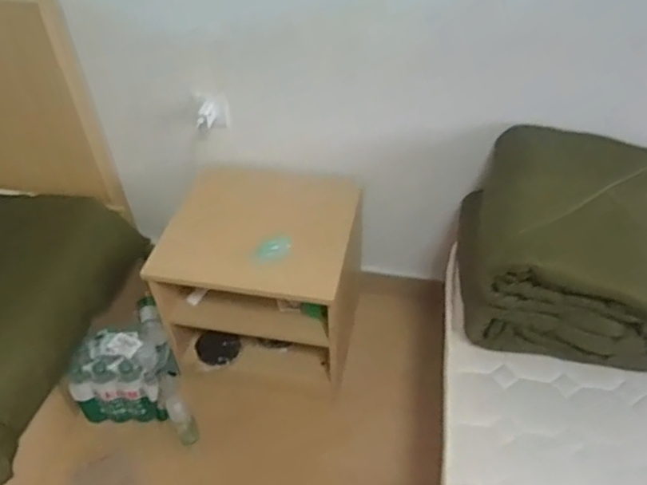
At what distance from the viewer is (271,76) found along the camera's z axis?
1.853 metres

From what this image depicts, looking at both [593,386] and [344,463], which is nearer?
[593,386]

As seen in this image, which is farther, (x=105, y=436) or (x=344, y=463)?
(x=344, y=463)

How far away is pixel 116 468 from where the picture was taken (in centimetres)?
157.9

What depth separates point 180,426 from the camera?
1.560m

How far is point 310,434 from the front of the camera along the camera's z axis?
5.838 ft

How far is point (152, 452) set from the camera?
1648mm

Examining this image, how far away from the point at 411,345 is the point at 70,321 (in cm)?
102.0

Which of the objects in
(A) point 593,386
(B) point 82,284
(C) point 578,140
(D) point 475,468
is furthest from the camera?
(B) point 82,284

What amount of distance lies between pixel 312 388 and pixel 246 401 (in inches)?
8.11

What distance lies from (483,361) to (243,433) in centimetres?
77.8

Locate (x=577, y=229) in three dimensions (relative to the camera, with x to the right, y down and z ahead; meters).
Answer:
(0.495, -0.026, 1.134)

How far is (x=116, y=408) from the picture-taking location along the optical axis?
1664 millimetres

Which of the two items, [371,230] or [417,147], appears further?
[371,230]

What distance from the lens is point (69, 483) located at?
58.66 inches

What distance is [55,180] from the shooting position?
2.092 metres

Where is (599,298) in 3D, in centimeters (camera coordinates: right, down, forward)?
(56.2, 11.5, 118.6)

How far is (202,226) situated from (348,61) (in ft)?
2.102

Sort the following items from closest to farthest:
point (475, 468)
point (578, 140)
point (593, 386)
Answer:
point (475, 468) < point (593, 386) < point (578, 140)

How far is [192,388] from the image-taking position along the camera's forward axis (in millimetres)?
1778

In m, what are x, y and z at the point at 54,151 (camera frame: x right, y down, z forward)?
(-0.930, -0.316, 2.014)

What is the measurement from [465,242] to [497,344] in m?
0.269

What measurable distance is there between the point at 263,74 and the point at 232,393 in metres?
1.002
